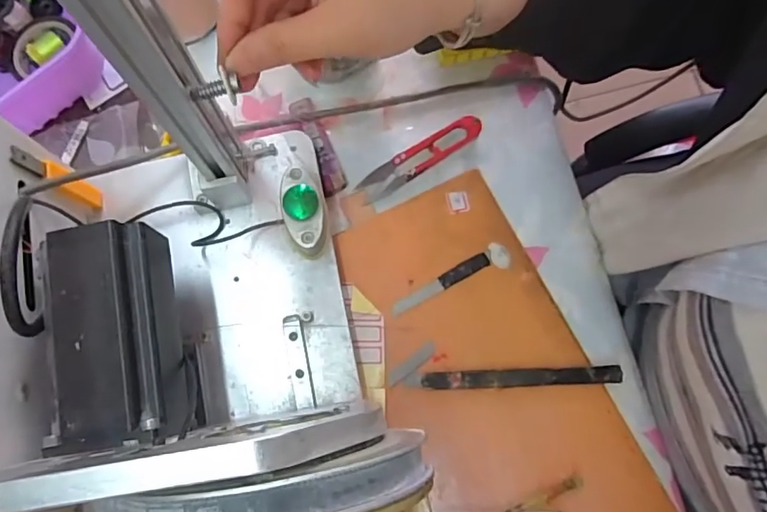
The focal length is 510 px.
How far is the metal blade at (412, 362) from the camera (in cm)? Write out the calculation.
Opposite edges: (388, 385), (435, 347)
Physical size across the view ≈ 4.2 cm
Apparent size = √((435 − 388)² + (385 − 347)²) = 60 px
Distance from the camera = focal length × physical size ÷ apparent size = 510 × 4.2 ÷ 60 = 35.7 cm
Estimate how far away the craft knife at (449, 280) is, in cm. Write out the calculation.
Opposite edges: (393, 305), (509, 254)
Physical size across the view ≈ 9.0 cm
Apparent size = √((509 − 393)² + (305 − 254)²) = 127 px
Distance from the camera = focal length × physical size ÷ apparent size = 510 × 9.0 ÷ 127 = 36.1 cm
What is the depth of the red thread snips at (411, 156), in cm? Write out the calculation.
Opposite edges: (362, 196), (480, 119)
Physical size across the view ≈ 10.4 cm
Apparent size = √((480 − 362)² + (196 − 119)²) = 141 px
Distance from the camera = focal length × physical size ÷ apparent size = 510 × 10.4 ÷ 141 = 37.6 cm
